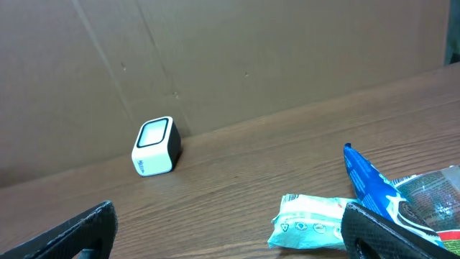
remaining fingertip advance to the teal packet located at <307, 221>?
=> 11.4 cm
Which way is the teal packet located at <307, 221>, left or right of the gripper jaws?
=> right
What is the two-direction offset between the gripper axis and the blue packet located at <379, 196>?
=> 14.5 cm right, 8.1 cm down
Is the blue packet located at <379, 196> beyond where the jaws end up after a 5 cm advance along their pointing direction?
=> yes
